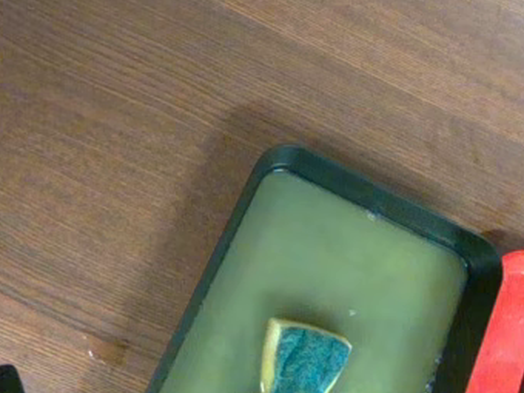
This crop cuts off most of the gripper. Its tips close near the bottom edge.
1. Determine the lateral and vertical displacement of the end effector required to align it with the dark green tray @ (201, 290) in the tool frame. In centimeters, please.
4.9 to the left, 12.0 down
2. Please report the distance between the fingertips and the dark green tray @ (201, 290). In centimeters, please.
24.2
